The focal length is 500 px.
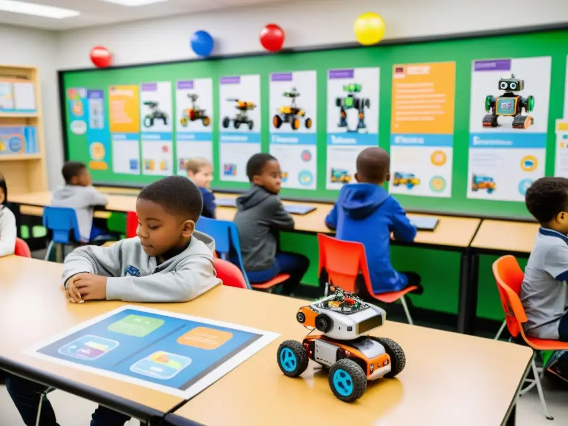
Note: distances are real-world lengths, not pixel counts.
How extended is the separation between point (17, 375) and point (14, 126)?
193 inches

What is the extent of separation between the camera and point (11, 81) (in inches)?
204

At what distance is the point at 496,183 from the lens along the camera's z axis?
3482mm

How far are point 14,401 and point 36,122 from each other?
444 centimetres

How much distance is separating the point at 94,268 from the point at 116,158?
12.8 feet

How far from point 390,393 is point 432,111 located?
292 centimetres

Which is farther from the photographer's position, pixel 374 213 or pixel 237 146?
pixel 237 146

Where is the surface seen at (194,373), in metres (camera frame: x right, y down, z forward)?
(-0.20, 0.35, 1.11)

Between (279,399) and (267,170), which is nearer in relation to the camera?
(279,399)

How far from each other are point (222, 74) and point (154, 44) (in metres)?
0.91

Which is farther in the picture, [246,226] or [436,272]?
[436,272]

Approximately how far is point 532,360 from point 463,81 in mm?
2669

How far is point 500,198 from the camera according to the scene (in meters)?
3.48

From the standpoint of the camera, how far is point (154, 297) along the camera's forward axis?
1557 millimetres

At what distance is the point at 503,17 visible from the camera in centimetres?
333

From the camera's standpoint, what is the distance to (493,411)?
98cm

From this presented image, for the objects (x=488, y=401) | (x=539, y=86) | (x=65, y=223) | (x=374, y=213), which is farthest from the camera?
(x=65, y=223)

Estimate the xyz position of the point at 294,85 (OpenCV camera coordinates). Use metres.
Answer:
(0.09, -1.07, 4.18)

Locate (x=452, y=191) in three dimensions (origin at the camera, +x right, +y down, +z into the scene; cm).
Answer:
(123, -16, 367)

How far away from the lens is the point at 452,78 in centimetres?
352

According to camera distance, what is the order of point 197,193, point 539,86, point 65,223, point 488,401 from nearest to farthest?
point 488,401 < point 197,193 < point 539,86 < point 65,223

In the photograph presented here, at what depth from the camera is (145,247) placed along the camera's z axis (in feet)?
5.31

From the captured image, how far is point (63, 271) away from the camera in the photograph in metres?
1.74
